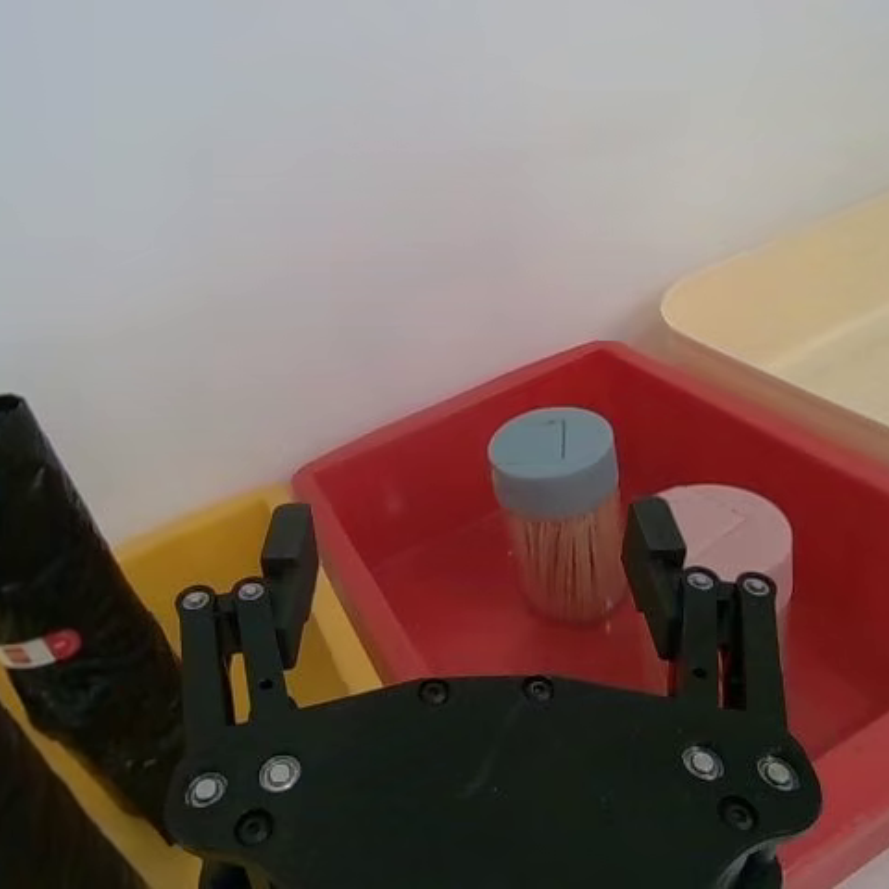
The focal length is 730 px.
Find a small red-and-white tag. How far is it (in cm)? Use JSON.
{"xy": [45, 645], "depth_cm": 22.7}
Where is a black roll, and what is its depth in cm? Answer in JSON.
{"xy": [15, 558], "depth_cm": 21.3}
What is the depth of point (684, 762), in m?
0.10
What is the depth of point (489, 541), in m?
0.37
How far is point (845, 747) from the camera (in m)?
0.18
